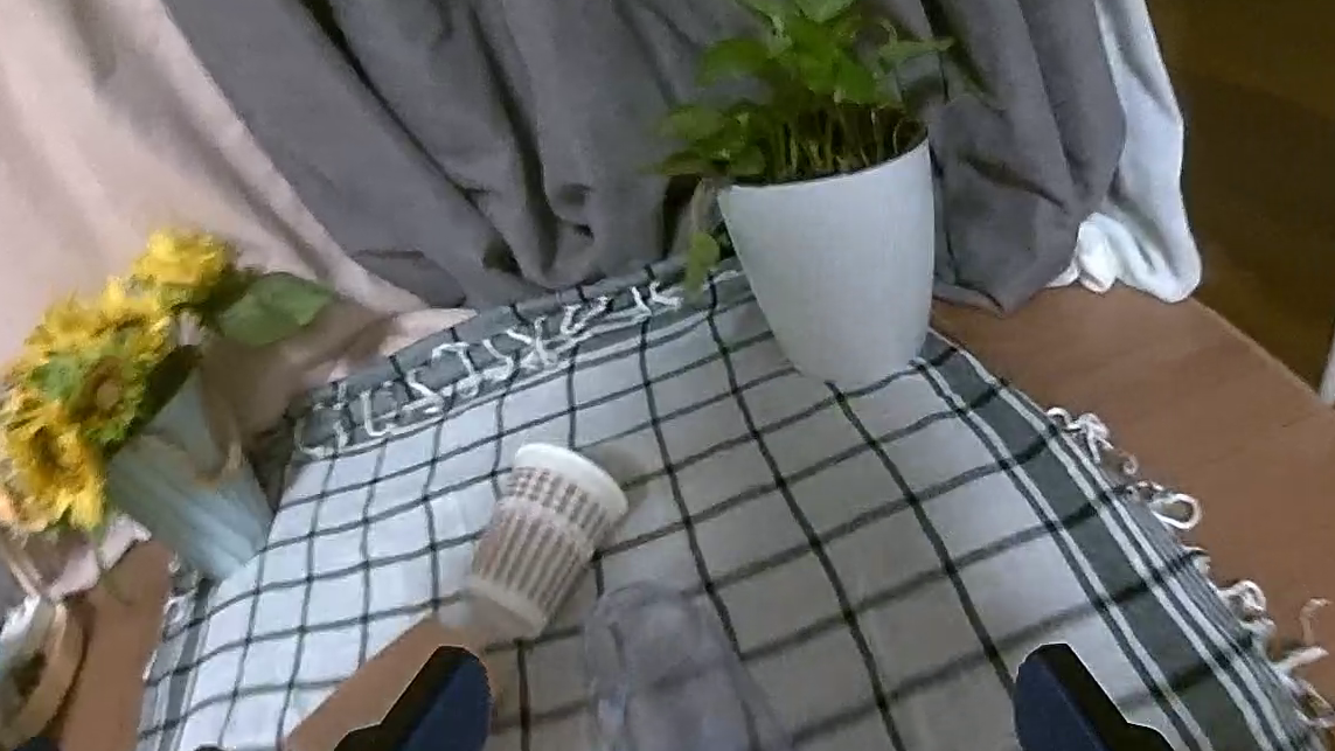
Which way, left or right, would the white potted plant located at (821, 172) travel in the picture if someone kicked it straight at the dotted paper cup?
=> left
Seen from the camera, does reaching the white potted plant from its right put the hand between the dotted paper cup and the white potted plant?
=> no
